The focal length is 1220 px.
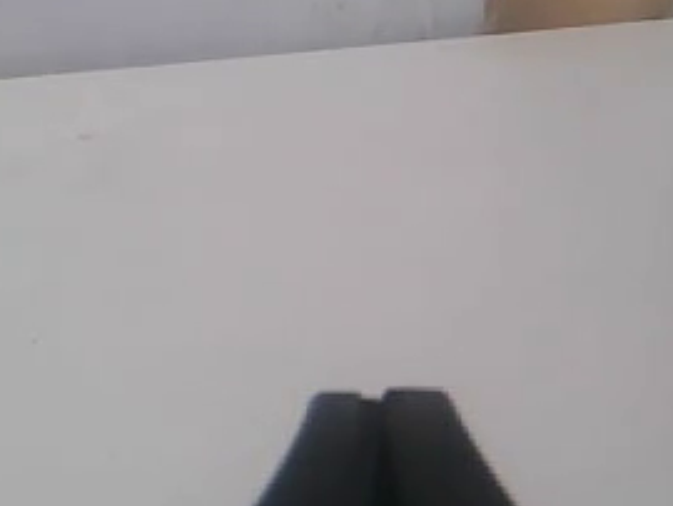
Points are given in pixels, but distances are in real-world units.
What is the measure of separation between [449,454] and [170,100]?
0.601 metres

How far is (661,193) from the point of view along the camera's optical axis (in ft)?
1.738

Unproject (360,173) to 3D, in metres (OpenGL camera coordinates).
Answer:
(0.011, 0.038, -0.585)

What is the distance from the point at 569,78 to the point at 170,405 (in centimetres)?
29.5

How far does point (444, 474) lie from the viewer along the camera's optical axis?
0.327ft

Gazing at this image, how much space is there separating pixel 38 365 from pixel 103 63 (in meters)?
0.308

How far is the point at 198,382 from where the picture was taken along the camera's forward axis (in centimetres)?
46.6

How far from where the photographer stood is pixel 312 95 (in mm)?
668

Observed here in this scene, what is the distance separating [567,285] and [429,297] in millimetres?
54

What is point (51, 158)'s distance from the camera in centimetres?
64.4

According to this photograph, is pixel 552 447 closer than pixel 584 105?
Yes

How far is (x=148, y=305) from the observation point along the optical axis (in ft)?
1.687

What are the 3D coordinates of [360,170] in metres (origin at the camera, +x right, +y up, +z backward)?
(0.011, 0.039, -0.587)

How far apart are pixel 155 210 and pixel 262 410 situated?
168mm

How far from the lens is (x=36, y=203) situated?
604mm

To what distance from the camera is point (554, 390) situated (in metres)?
0.432

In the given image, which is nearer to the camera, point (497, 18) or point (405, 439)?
point (405, 439)

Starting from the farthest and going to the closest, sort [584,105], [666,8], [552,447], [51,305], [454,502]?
[666,8], [584,105], [51,305], [552,447], [454,502]

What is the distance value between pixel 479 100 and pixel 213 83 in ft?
0.539

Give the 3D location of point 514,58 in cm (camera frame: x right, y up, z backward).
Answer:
(9.9, 10.7, -66.8)

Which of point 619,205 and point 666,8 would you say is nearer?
point 619,205

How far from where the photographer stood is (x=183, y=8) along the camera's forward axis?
722 mm

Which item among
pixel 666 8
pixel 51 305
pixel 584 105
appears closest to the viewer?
pixel 51 305
